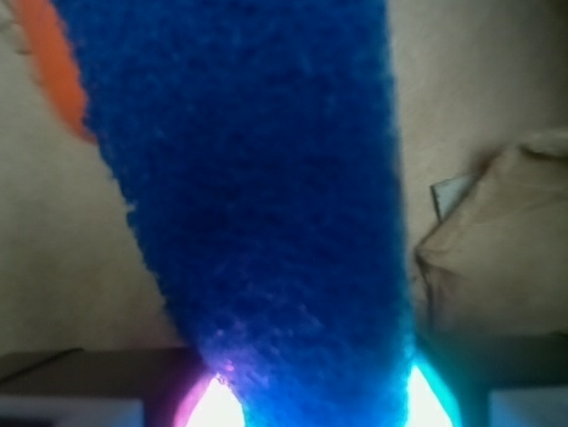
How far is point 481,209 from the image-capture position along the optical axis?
0.274 ft

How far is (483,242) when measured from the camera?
85 mm

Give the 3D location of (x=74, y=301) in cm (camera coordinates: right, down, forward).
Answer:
(-4.3, 1.8, 8.2)

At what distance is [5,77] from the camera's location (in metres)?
0.08

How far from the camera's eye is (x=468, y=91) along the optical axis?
0.08 metres

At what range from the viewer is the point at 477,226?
8.4cm

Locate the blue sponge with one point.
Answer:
[259, 189]

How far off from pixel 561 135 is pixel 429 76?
3.2 cm

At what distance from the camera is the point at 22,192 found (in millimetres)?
79

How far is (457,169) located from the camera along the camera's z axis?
3.27 inches

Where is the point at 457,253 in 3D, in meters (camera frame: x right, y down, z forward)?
(0.038, 0.009, 0.085)

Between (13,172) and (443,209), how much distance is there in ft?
0.29

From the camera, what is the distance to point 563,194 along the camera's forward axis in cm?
8.4

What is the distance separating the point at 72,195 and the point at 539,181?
3.83 inches
